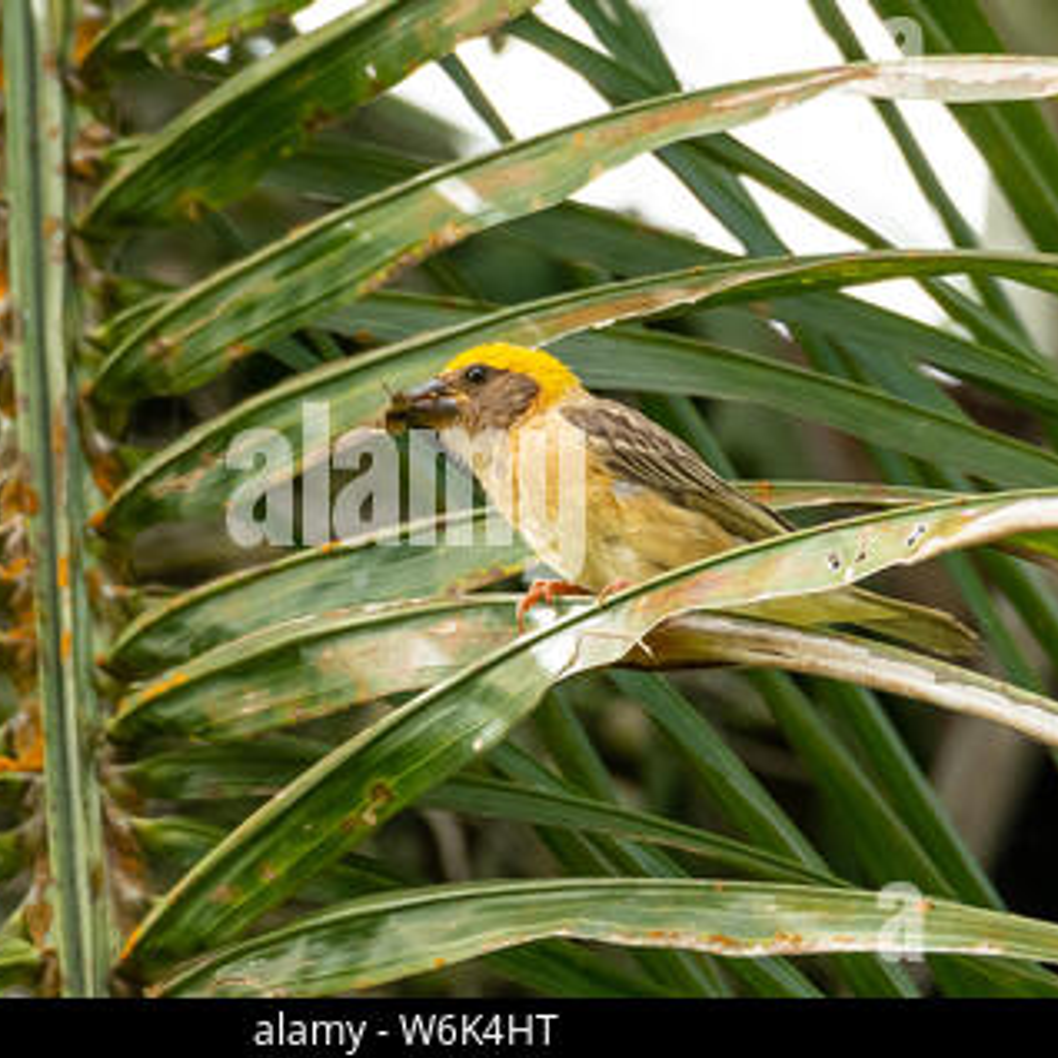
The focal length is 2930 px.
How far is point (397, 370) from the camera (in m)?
0.600
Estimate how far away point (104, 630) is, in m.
0.616
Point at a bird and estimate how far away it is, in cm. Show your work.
Location: (617, 490)
Edge pixels: (404, 390), (963, 657)
Span in pixels = sqrt((963 - 404)^2 + (657 - 390)^2) = 619 px
True span ≈ 14.2 cm
Depth = focal length * true span / span in pixels = 2930 * 14.2 / 619 = 67.2 cm
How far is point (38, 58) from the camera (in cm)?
66.4
